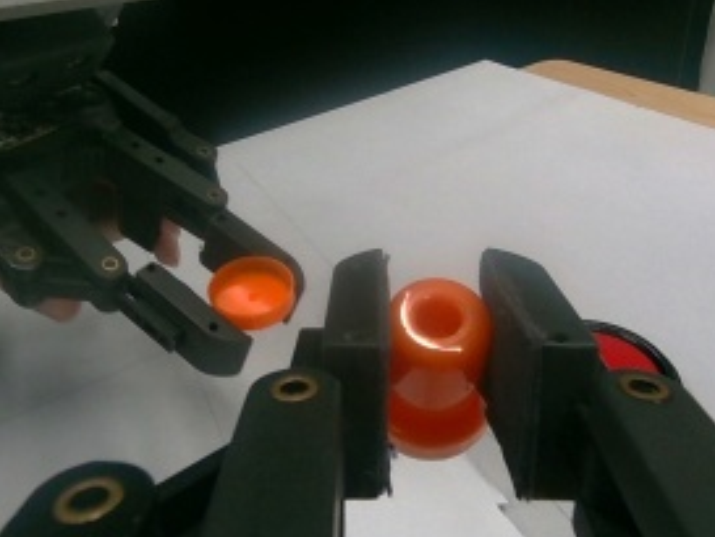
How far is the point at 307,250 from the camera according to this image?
0.355 meters

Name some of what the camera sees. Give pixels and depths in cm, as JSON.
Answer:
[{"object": "cap", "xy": [252, 292], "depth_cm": 18.1}]

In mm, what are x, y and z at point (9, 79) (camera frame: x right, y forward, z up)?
(-96, 161, 52)

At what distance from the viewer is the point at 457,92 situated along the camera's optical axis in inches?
20.95

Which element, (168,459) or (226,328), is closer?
(226,328)

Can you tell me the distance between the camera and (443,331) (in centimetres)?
8.5

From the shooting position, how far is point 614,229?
0.320 meters

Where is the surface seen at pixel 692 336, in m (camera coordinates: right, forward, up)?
(0.149, 0.245, -0.030)

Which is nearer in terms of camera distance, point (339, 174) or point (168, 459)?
point (168, 459)

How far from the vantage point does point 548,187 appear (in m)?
0.369

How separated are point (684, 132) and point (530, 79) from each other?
0.168m

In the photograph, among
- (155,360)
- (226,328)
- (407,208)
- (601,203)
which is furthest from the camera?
(407,208)

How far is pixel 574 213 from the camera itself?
340 mm

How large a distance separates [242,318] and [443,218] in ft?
0.689

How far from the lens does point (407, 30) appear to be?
2.516 feet

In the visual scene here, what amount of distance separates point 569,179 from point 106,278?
30.3 centimetres

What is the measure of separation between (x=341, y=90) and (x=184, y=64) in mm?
200

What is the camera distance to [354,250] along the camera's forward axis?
34.7 cm
